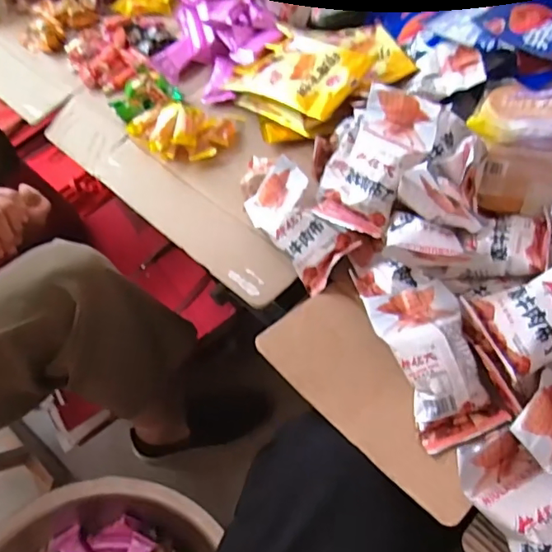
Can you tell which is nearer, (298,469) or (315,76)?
(298,469)

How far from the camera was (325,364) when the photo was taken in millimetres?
474

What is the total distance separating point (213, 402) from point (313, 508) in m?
0.51

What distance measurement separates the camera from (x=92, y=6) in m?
0.86

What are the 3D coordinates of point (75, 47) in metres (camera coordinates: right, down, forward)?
(-0.309, -0.352, 0.799)

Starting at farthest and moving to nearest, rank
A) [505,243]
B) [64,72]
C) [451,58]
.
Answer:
[64,72] → [451,58] → [505,243]

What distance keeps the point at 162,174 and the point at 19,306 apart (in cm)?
23.1

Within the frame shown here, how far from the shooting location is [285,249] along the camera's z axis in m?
0.53

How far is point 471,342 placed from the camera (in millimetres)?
433

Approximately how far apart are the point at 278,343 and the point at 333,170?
199 mm

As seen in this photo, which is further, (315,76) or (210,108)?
(210,108)

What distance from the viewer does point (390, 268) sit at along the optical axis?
495 mm

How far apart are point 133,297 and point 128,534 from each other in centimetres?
41.1

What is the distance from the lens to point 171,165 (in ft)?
2.16

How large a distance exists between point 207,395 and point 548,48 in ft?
2.23

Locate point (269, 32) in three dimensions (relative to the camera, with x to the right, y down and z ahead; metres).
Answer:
(-0.009, -0.342, 0.730)

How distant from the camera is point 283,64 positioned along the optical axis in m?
0.64

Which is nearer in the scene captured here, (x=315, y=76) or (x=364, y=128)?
(x=364, y=128)

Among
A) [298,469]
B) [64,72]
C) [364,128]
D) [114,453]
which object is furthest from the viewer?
[114,453]

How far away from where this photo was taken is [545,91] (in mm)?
520

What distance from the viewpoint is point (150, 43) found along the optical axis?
78.6 cm

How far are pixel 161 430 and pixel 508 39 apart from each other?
0.73 meters

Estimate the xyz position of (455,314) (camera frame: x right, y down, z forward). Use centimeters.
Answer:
(15.6, 3.3, 45.2)
